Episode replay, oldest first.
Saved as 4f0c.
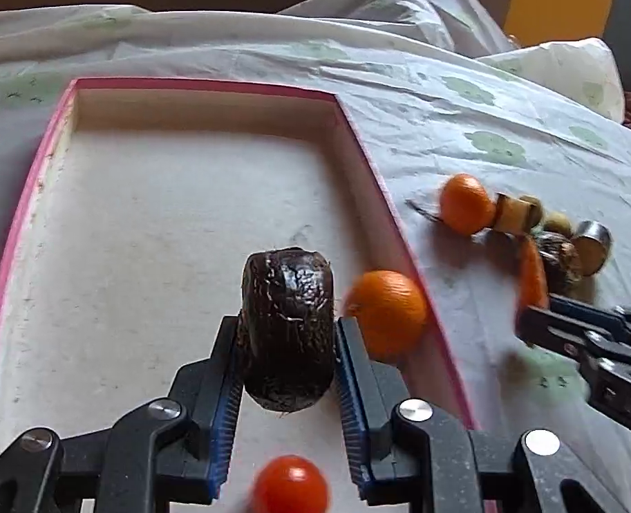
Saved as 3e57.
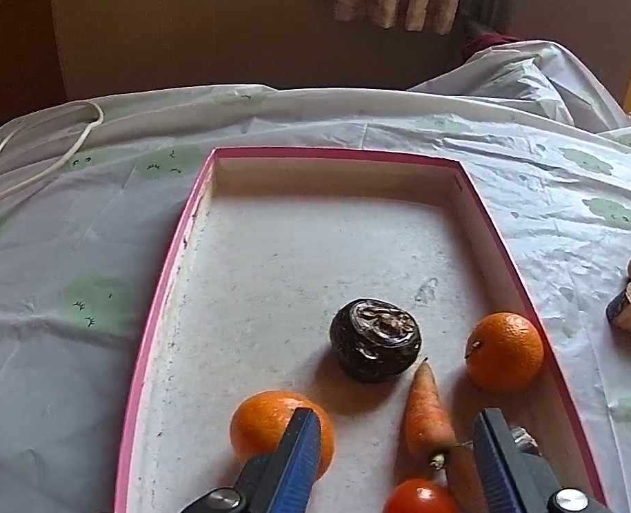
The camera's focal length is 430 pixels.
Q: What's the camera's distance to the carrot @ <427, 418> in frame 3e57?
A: The depth is 16.2 cm.
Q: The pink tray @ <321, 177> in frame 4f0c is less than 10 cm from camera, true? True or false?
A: False.
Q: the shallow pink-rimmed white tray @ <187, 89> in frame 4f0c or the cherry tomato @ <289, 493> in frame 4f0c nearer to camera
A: The cherry tomato.
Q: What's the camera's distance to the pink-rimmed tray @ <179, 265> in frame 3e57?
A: Somewhere near 22.8 cm.
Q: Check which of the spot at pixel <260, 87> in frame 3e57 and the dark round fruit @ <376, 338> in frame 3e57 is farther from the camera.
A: Farther: the spot at pixel <260, 87> in frame 3e57
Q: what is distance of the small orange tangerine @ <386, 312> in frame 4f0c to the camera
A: 17.7 cm from the camera.
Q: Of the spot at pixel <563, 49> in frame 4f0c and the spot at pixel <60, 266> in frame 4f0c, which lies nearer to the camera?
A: The spot at pixel <60, 266> in frame 4f0c, by the look of it.
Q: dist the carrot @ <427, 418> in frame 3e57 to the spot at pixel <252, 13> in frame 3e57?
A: Best guess: 127.1 cm.
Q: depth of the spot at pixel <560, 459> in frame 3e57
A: Looks like 15.1 cm.
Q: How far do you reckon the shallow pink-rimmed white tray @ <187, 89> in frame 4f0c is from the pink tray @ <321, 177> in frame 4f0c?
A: About 10.6 cm, straight-line.
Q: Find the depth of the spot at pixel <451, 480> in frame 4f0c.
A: Estimated at 6.4 cm.
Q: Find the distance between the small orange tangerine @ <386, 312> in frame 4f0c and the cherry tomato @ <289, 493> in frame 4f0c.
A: Approximately 8.3 cm.
